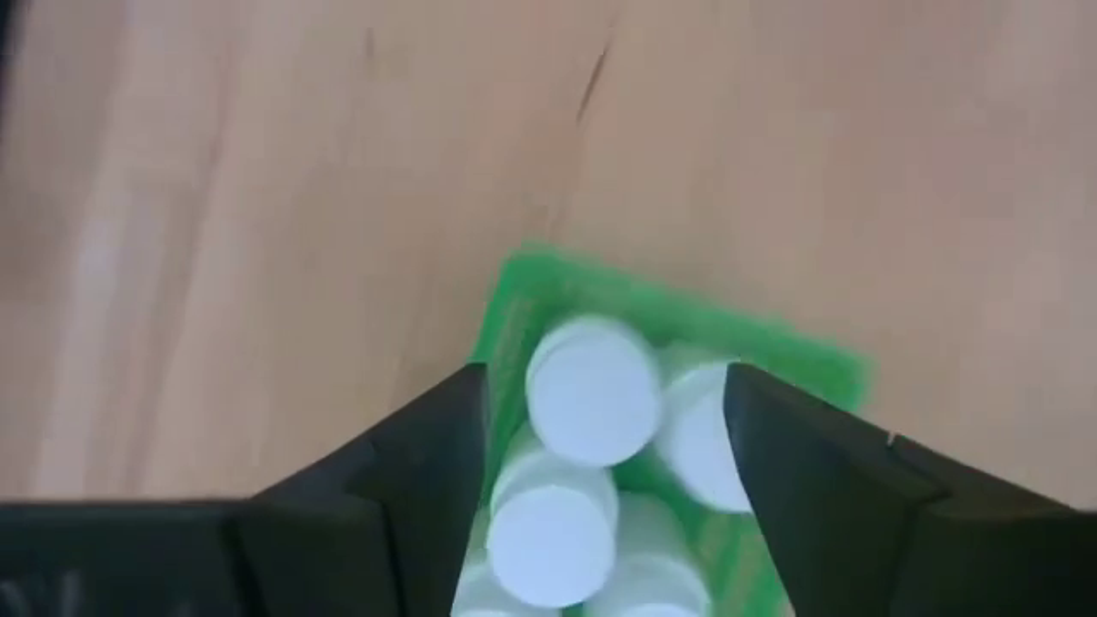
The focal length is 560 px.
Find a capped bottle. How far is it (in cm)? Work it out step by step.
Pixel: (592, 393)
Edges: (527, 391), (662, 391)
Size in the image = 662 − 527 = 135 px
Actual size ≈ 3.8 cm
Distance = focal length × actual size / size in the image = 560 × 3.8 / 135 = 15.8 cm
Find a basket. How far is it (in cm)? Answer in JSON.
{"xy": [686, 326], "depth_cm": 22.2}
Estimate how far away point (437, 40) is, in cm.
21.7
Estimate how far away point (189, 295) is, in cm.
22.9
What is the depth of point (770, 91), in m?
0.214
